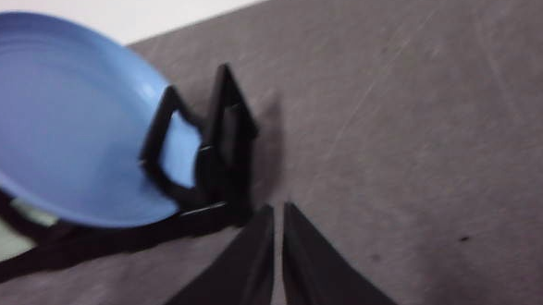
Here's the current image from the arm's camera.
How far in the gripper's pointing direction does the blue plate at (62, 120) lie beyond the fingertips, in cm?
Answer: 19.9 cm.
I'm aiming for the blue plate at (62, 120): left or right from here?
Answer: Left.
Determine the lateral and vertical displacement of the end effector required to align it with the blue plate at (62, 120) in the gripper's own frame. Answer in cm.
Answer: Left: 16.7 cm; down: 4.8 cm.
